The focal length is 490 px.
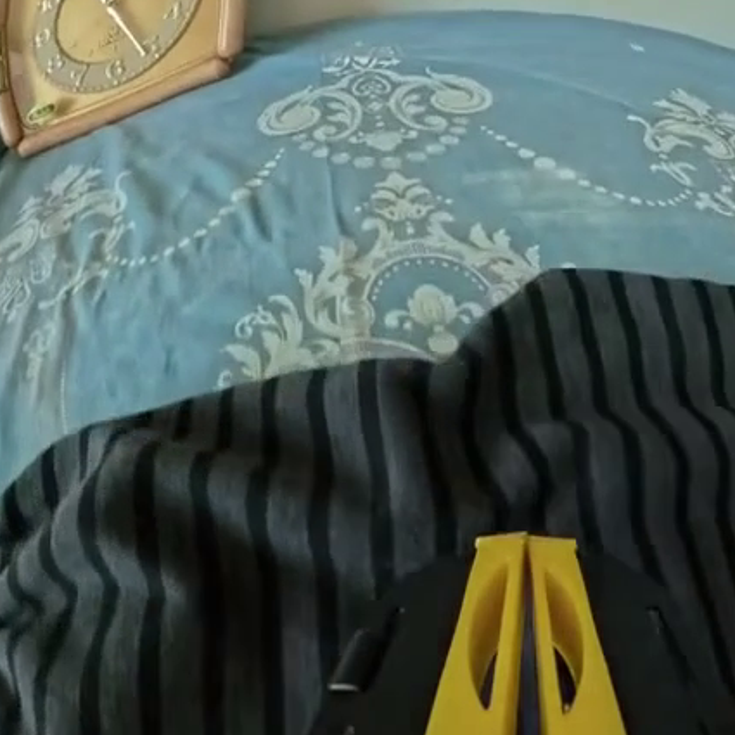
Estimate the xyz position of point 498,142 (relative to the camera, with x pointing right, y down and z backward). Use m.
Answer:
(0.109, -0.226, -0.464)

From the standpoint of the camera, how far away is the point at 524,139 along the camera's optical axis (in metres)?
0.465

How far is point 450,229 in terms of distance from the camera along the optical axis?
39.2 centimetres

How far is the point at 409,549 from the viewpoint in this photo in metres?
0.199

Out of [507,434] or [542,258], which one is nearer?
[507,434]

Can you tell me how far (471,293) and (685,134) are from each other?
1.238ft

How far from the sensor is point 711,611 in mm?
175

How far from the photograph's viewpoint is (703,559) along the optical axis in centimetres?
19.3

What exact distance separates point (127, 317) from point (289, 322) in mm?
149

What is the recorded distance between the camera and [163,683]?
0.566ft

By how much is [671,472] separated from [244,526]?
21.2 cm

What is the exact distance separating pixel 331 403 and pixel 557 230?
0.808ft

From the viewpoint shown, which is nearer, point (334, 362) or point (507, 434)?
point (507, 434)

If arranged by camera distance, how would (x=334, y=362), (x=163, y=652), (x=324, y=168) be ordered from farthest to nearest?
1. (x=324, y=168)
2. (x=334, y=362)
3. (x=163, y=652)

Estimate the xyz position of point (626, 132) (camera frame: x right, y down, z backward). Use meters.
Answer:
(0.247, -0.277, -0.474)

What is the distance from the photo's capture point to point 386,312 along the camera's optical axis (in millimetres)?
348

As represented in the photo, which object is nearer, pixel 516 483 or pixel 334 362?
pixel 516 483

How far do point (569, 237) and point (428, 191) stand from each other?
0.126 m

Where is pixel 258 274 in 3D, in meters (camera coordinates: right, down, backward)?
(-0.085, -0.074, -0.393)

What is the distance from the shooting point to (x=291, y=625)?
19.4 cm

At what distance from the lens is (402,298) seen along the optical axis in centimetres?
35.4

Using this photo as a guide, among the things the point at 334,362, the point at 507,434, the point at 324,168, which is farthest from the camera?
the point at 324,168

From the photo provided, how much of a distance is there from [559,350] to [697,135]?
0.428 metres
